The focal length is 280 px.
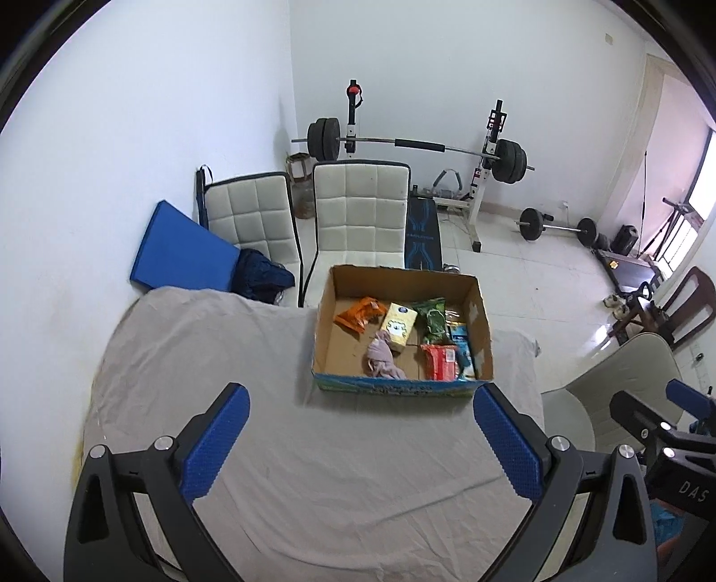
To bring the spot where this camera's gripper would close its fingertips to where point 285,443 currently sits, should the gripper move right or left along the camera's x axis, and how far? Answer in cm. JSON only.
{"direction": "left", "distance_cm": 14.7}

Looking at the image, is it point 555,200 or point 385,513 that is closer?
point 385,513

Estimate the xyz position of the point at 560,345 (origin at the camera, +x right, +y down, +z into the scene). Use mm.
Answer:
(1270, 274, 1394)

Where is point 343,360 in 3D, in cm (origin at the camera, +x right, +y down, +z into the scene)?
(-3.7, 12.5, 58.1)

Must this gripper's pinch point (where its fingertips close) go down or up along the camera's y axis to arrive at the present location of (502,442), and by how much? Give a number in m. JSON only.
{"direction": "down", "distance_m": 0.018}

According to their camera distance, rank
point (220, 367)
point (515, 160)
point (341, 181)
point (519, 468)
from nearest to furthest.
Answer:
point (519, 468), point (220, 367), point (341, 181), point (515, 160)

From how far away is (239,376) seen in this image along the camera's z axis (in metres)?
0.55

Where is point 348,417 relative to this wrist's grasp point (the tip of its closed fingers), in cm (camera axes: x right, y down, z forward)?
(-2.5, 19.3, 37.9)

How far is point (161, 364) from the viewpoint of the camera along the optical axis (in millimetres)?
541

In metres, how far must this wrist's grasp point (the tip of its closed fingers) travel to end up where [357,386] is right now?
0.40

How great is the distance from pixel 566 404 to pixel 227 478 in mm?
1096

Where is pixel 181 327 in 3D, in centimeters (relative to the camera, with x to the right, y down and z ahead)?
(-47.1, 6.7, 60.6)

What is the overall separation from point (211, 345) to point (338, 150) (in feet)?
5.28

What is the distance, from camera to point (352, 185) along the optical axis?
3.418 feet

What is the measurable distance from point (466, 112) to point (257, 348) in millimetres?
2062

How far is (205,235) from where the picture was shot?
899 mm

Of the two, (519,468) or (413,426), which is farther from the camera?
(413,426)

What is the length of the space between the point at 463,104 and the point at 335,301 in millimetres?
1870

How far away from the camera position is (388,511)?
0.39 meters

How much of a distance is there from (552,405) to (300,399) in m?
0.88

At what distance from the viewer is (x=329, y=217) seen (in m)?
1.14

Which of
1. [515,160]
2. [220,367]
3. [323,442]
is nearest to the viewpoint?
[323,442]

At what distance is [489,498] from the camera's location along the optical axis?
39.4 cm

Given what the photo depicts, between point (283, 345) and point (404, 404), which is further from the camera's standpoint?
point (283, 345)

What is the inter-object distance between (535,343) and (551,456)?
0.69 m

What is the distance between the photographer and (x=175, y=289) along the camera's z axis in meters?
0.68

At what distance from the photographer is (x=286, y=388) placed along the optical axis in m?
0.54
